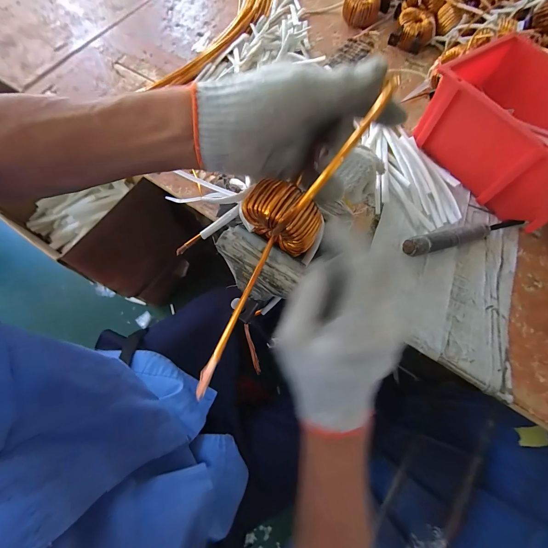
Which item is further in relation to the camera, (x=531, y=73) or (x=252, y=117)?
(x=531, y=73)

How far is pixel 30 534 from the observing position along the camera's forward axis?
177 millimetres

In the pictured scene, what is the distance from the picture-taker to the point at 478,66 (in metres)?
0.409

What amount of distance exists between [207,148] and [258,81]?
0.061 metres

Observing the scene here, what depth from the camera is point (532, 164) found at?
1.124 feet

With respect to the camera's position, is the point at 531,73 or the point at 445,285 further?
the point at 531,73

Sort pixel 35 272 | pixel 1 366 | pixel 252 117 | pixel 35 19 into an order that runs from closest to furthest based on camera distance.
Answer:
1. pixel 252 117
2. pixel 1 366
3. pixel 35 19
4. pixel 35 272

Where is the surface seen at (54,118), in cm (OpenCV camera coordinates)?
(-17.0, -12.0, 21.1)

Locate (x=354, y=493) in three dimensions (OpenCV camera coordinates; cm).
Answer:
(5.9, 16.0, 19.9)

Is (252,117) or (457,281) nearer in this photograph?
(252,117)

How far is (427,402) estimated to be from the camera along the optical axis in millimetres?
867

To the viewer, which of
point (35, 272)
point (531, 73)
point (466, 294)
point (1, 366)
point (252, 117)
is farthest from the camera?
point (35, 272)

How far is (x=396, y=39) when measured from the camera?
1.795ft

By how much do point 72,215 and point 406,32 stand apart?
98.0 centimetres

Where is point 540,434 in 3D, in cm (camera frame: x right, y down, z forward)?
(47.8, 28.8, 48.8)

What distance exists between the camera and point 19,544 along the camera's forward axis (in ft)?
0.552

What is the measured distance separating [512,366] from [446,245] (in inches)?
6.93

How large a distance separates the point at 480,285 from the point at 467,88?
268 millimetres

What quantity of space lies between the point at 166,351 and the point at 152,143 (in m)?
0.397

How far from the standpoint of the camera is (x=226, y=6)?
629 millimetres

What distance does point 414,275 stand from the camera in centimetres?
39.6

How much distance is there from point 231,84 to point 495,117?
0.367 meters

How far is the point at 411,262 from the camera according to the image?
1.325 ft
